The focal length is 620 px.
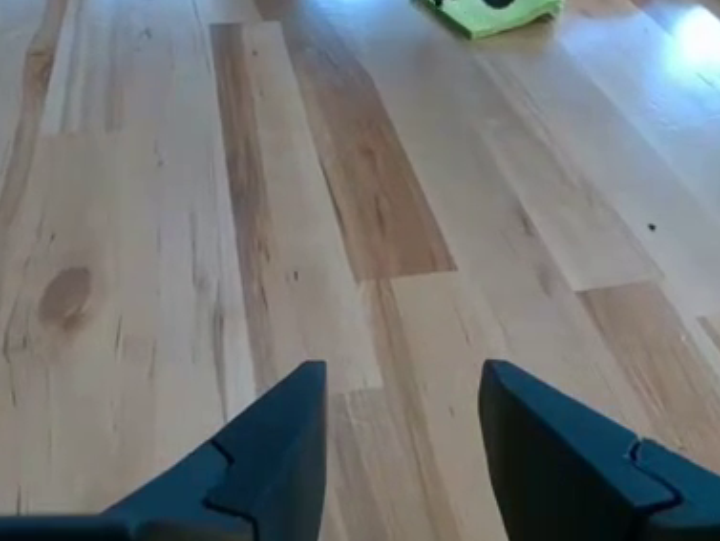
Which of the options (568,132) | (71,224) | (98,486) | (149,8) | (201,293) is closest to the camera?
(98,486)

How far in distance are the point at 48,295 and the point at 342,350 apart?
113 millimetres

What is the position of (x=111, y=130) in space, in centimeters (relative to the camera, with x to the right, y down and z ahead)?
(-12.2, -6.9, 30.7)

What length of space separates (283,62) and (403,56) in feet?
0.24

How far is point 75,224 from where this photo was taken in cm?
25.9

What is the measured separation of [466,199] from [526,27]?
19.3 cm

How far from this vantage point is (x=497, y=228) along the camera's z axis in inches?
10.94

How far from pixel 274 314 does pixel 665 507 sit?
0.19m

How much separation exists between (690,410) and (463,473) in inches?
3.48

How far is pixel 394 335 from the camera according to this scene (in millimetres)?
232

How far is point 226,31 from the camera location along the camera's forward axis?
38.4cm

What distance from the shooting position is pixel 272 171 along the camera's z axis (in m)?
0.29

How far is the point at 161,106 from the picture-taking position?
0.32 metres

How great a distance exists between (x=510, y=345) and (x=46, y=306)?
173 mm

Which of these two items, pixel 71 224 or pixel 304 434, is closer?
pixel 304 434

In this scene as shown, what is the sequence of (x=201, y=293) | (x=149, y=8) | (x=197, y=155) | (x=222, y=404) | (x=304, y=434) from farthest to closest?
1. (x=149, y=8)
2. (x=197, y=155)
3. (x=201, y=293)
4. (x=222, y=404)
5. (x=304, y=434)

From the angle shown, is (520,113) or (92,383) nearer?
(92,383)

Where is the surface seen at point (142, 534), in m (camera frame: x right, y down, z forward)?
(-0.012, 0.015, 0.034)

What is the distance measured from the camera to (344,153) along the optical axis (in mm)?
308

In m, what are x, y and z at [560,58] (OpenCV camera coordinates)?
(0.125, -0.133, 0.393)

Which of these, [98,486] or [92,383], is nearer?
[98,486]

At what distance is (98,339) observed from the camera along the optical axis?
0.22 m

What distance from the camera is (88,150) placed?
0.29 metres
